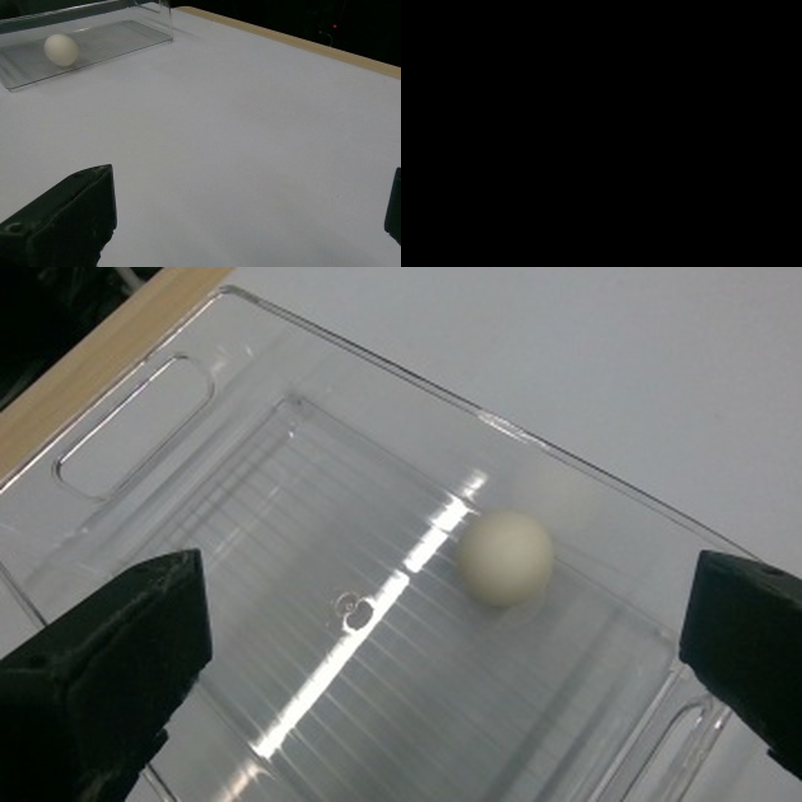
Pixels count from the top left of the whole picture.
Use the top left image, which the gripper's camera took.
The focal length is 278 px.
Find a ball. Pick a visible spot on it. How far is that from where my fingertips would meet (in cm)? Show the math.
Where the fingertips would meet: at (244, 168), depth ≈ 11.2 cm
Ball: at (62, 49), depth ≈ 35.7 cm
Ahead = object depth − fingertip depth = 35.7 − 11.2 = 24.5 cm
Right of the fingertips ≈ -21.8 cm
Down from the fingertips ≈ -14.1 cm
Distance = √(ahead² + right² + down²) = √(24.5² + (-21.8)² + (-14.1)²) = 35.7 cm
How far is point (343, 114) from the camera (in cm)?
29.7
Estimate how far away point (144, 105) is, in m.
0.314
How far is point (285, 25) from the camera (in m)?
1.418
